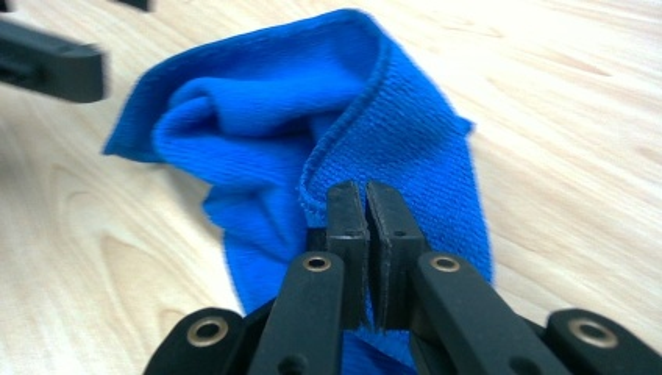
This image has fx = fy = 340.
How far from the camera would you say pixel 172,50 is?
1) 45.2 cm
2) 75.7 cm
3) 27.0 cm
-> 3)
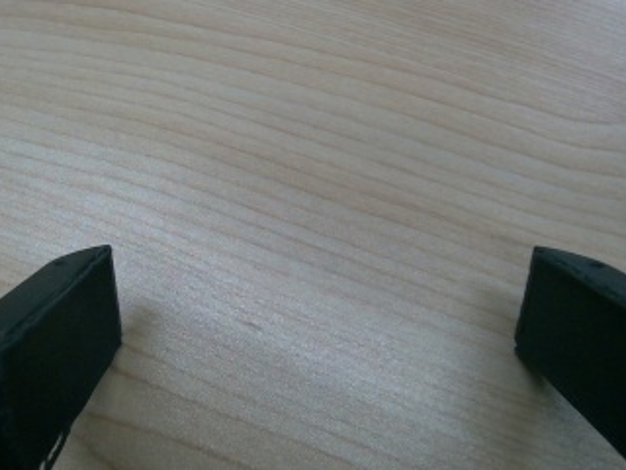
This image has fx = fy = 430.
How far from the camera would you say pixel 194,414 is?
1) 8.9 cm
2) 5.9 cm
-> 1)
